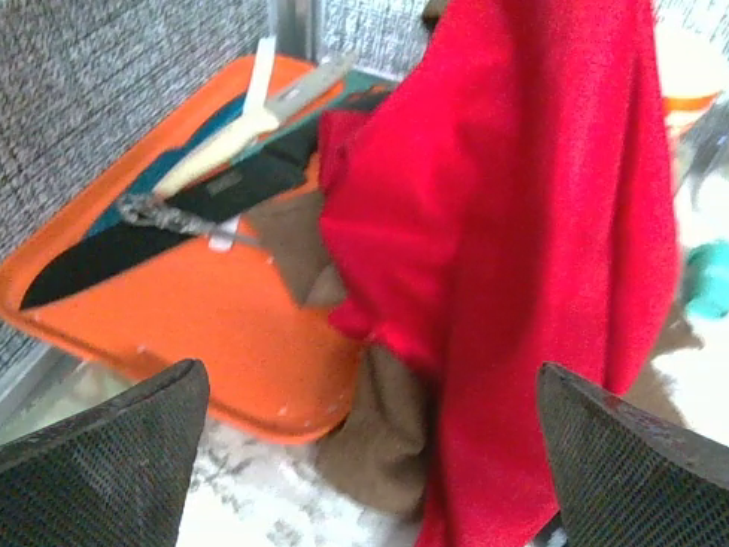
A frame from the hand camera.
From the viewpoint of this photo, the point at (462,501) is 23.8 cm away.
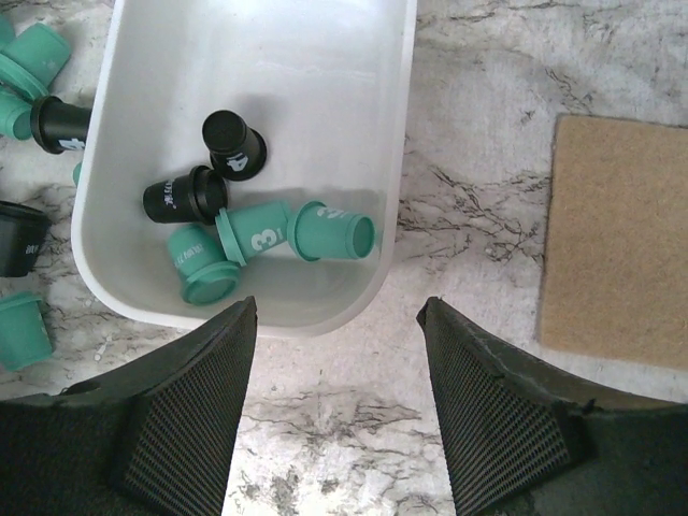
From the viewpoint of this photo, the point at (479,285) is 26.2 cm away.
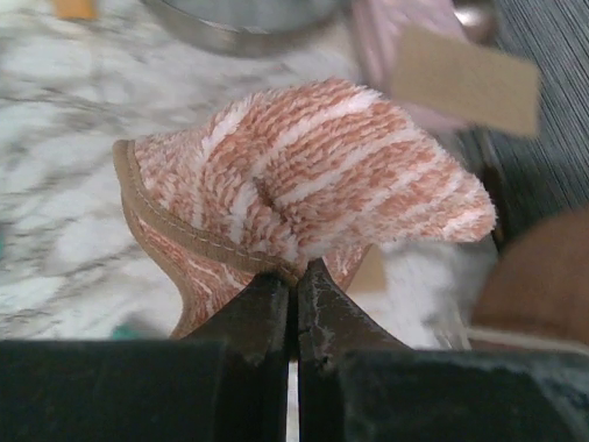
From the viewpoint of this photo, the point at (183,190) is 13.7 cm away.
